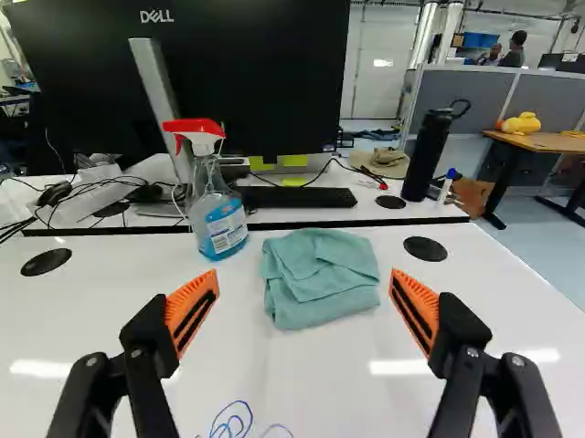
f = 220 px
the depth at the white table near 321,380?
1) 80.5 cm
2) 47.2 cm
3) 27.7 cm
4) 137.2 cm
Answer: 3
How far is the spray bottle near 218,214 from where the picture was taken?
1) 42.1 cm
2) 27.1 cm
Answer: 1
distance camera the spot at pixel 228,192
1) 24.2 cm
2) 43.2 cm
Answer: 2
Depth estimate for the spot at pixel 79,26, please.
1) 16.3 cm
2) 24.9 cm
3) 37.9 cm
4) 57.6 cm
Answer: 3
